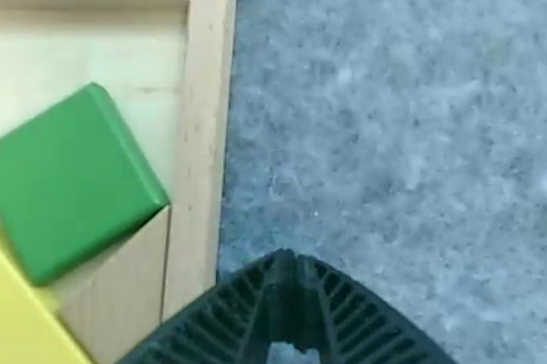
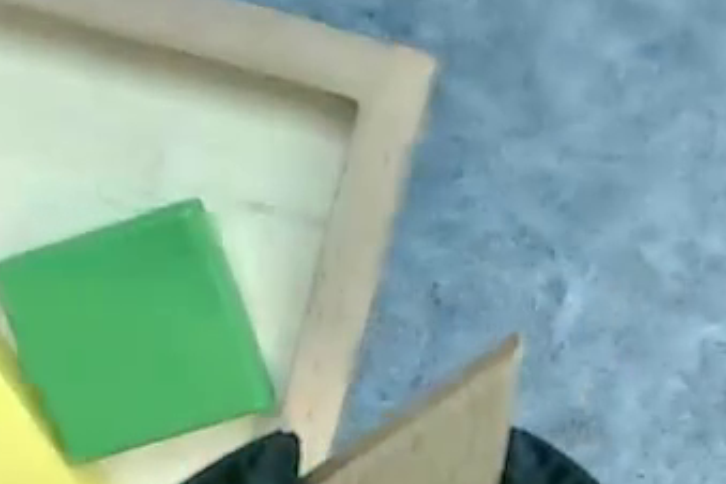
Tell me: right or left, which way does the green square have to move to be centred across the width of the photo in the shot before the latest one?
right

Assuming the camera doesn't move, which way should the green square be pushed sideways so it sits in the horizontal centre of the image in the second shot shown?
right

